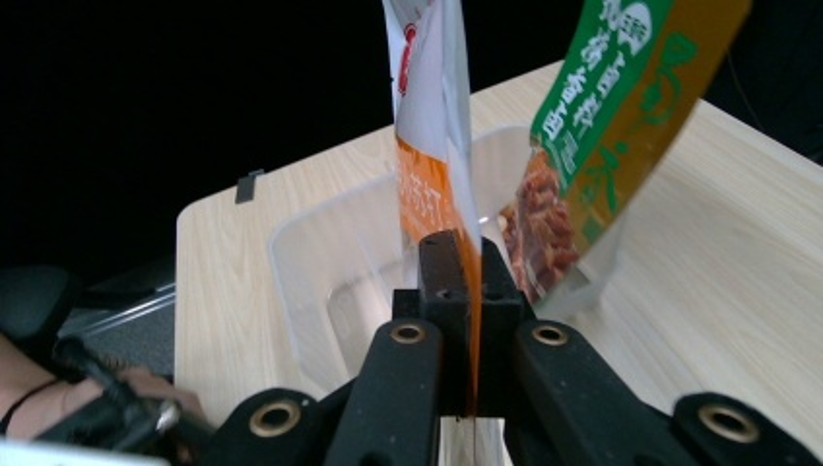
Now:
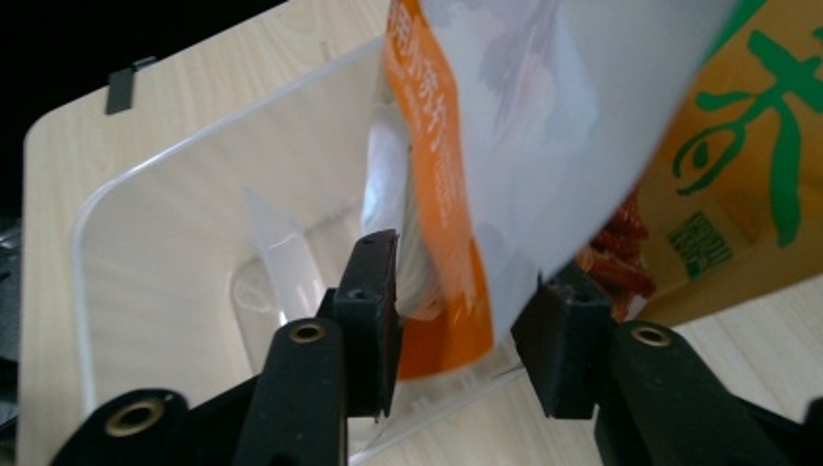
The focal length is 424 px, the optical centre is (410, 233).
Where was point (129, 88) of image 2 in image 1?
[251, 187]
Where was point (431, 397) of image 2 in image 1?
hidden
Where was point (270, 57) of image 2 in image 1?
[350, 169]
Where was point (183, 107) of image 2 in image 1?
[290, 199]
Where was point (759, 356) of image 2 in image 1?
[674, 336]
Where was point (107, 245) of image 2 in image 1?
[280, 257]
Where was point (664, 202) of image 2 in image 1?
[580, 214]
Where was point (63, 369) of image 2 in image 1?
[206, 362]
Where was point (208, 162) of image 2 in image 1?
[336, 216]
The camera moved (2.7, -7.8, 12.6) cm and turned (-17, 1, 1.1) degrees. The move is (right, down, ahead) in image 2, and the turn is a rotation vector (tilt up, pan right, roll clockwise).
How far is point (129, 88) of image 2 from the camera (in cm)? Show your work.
Match in image 1: (251, 187)
Lens distortion: small
With the camera's turn undone = (251, 187) rotated by (17, -1, -1.1) degrees = (227, 54)
Disparity in x = 227 − 129 = 98 px
Pixels from centre = 227 − 410 = -183 px
Depth = (focal length × move right − pixels from centre × move ahead) ÷ disparity = (424 × 2.7 − (-183) × 12.6) ÷ 98 = (1144.8 − (-2305.8)) ÷ 98 = 3450.6 ÷ 98 = 35.2 cm
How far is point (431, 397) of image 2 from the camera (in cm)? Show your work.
Match in image 1: hidden, so can't triangulate
Depth ≈ 21.1 cm
